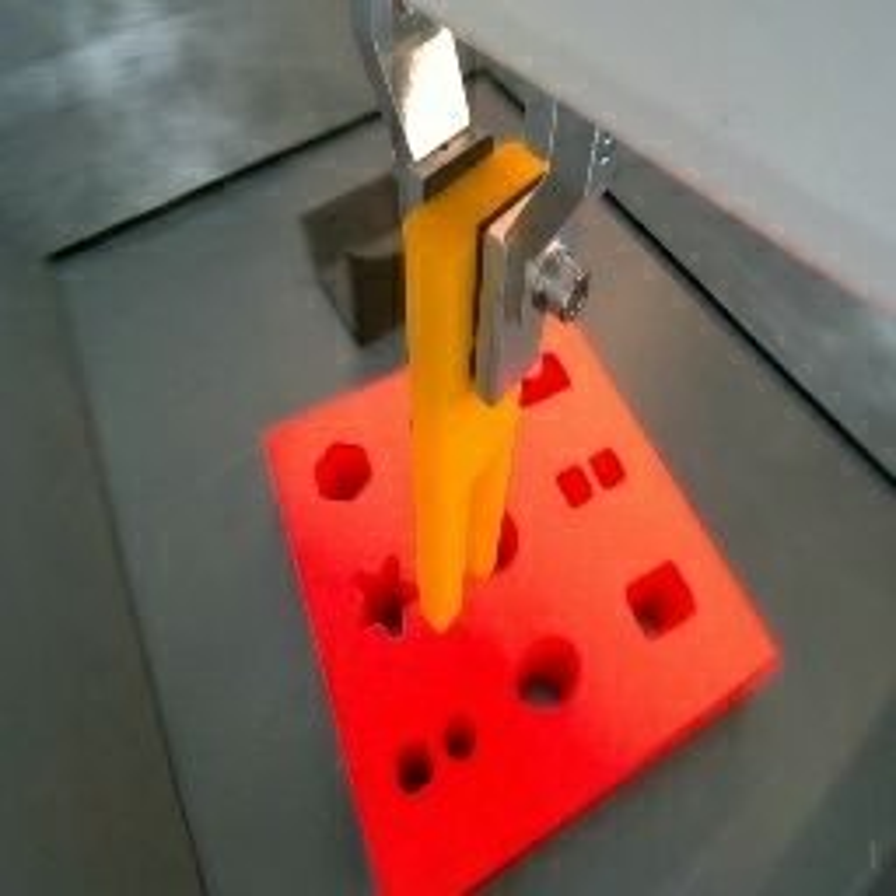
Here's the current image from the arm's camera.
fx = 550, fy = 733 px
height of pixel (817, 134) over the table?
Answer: 0.304 meters
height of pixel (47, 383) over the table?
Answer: 0.024 meters
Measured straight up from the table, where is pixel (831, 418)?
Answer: 0.000 meters
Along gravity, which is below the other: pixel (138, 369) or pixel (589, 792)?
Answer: pixel (138, 369)
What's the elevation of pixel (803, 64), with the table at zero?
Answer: 0.307 meters
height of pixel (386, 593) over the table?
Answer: 0.032 meters
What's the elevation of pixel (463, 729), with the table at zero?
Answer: 0.041 meters
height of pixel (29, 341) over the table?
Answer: 0.029 meters
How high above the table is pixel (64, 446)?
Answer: 0.021 meters
